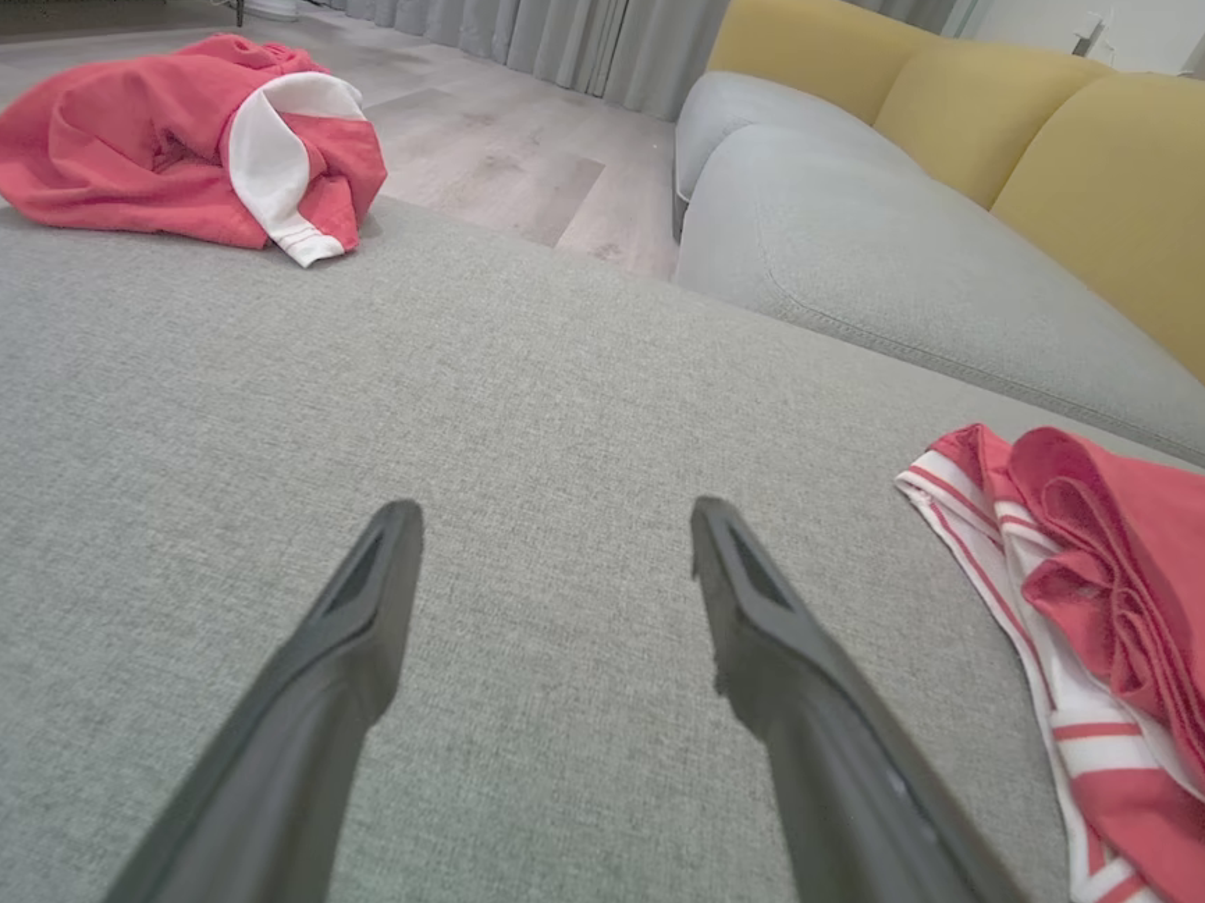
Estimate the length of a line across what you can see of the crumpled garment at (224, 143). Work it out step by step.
Actual size: about 17.7 cm
Opposite edges: (5, 109), (386, 169)
Apparent size = sqrt((386 - 5)^2 + (169 - 109)^2) = 386 px
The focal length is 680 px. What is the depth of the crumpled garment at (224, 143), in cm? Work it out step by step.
Depth = focal length * actual size / apparent size = 680 * 17.7 / 386 = 31.2 cm
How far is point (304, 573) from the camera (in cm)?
17.7
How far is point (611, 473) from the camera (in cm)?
23.5
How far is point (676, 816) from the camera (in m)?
0.153
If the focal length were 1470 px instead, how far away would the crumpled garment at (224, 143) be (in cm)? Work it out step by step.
Depth = focal length * actual size / apparent size = 1470 * 17.7 / 386 = 67.4 cm
